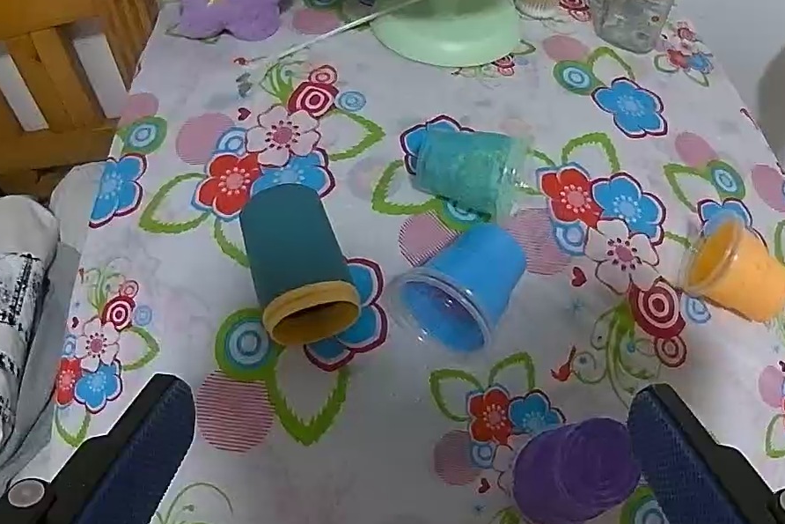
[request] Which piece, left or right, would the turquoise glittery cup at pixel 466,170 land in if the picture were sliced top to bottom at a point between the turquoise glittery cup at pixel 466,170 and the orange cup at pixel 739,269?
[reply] left
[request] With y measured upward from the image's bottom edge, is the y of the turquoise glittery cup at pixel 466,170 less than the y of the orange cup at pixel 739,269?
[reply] no
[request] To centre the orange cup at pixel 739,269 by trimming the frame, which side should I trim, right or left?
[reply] left
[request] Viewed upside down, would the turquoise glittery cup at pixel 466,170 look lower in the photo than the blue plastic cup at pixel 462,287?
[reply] yes
